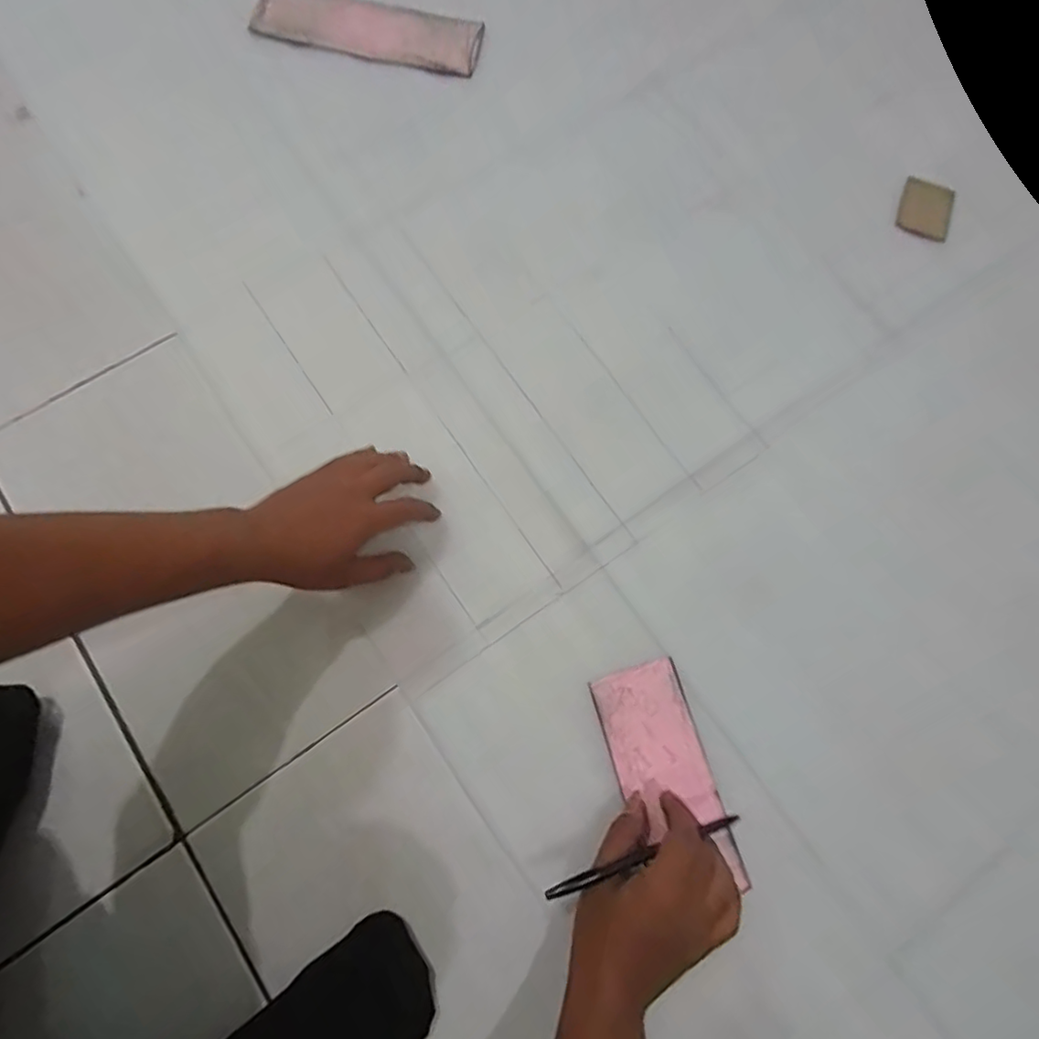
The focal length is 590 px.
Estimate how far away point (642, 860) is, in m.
0.417
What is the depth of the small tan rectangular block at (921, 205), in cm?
65.6
